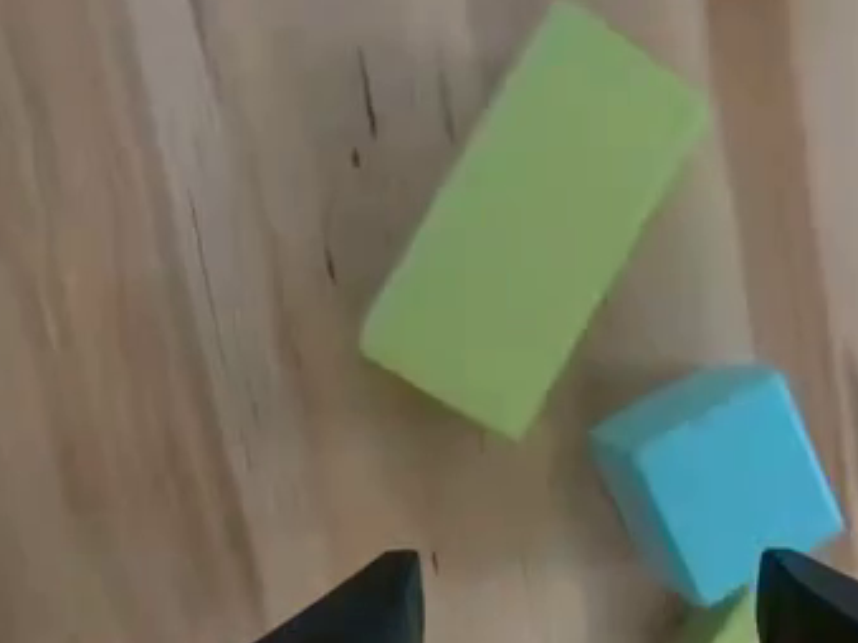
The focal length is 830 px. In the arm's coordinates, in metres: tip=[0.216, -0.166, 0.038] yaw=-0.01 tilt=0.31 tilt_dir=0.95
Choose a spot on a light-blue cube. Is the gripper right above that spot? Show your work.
Light-blue cube: at (715, 482)
Where the gripper would land: (528, 511)
Offset right in the picture ≈ 0.025 m
Offset up in the picture ≈ 0.010 m
Picture right, in the arm's axes = (cos(yaw), sin(yaw)) = (cos(-0.01), sin(-0.01)) = (1.000, -0.010)
Picture up, in the arm's axes = (-sin(yaw), cos(yaw)) = (0.010, 1.000)
Move = offset right · picture right + offset up · picture up = 0.025 · (1.000, -0.010) + 0.010 · (0.010, 1.000) = (0.025, 0.010) m
New position = tip + move = (0.216, -0.166) + (0.025, 0.010) = (0.241, -0.156) m
Length of the move = √(0.025² + 0.010²) = 0.027 m
Lined up (within 0.02 m)? 0.027 ≥ 0.02, so no
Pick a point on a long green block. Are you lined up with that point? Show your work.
Long green block: at (532, 218)
Where the gripper would land: (528, 511)
Offset right in the picture ≈ -0.005 m
Offset up in the picture ≈ 0.050 m
Picture right, in the arm's axes = (cos(yaw), sin(yaw)) = (cos(-0.01), sin(-0.01)) = (1.000, -0.010)
Picture up, in the arm's axes = (-sin(yaw), cos(yaw)) = (0.010, 1.000)
Move = offset right · picture right + offset up · picture up = -0.005 · (1.000, -0.010) + 0.050 · (0.010, 1.000) = (-0.005, 0.050) m
New position = tip + move = (0.216, -0.166) + (-0.005, 0.050) = (0.211, -0.116) m
Length of the move = √((-0.005)² + 0.050²) = 0.050 m
Lined up (within 0.02 m)? 0.050 ≥ 0.02, so no
